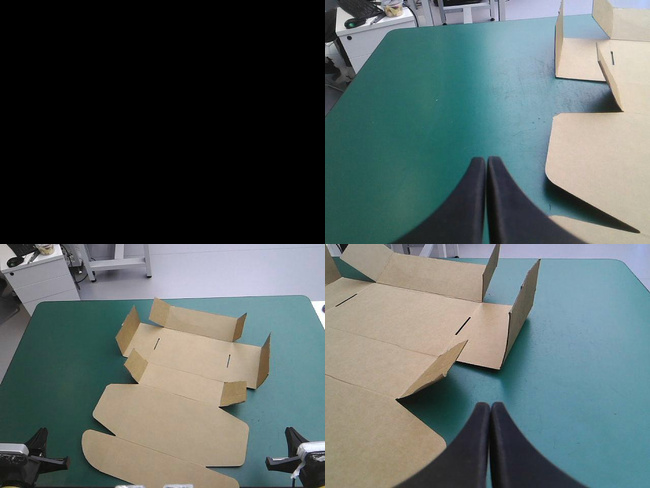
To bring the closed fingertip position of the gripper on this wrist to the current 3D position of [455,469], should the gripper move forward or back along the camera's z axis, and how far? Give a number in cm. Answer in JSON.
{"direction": "back", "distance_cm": 5.5}

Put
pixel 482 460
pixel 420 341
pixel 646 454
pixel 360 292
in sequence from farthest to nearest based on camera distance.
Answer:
pixel 360 292, pixel 420 341, pixel 646 454, pixel 482 460

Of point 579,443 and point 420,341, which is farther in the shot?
point 420,341

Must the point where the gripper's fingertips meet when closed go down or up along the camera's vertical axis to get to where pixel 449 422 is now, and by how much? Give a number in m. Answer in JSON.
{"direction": "down", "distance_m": 0.051}

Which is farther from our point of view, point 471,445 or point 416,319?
point 416,319

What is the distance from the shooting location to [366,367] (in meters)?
0.377

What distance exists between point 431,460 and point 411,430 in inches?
1.84

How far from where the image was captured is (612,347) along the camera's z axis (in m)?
0.417

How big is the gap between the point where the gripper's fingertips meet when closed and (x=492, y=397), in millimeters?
215

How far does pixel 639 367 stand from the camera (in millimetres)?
381

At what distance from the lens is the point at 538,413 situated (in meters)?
0.317

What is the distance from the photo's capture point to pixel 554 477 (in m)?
0.064

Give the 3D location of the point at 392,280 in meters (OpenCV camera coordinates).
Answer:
(-0.221, -0.173, 0.594)

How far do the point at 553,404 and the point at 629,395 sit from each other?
106 mm

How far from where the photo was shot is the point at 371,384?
1.148 feet

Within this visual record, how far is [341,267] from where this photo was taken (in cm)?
66.7

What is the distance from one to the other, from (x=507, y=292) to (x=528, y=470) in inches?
20.72

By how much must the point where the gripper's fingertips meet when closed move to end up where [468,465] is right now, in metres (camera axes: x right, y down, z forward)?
(-0.007, -0.001, -0.053)

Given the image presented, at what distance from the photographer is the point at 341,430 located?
29.5cm

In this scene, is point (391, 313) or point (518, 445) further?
point (391, 313)

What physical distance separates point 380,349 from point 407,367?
0.067m

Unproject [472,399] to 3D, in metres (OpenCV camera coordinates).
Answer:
(-0.019, 0.061, 0.332)

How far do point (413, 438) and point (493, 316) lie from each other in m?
0.282

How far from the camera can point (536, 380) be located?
1.180 ft

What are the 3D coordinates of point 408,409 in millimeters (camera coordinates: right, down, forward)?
(-99, 71, 320)

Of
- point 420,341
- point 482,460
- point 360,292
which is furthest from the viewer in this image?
point 360,292

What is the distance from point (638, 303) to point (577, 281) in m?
0.145
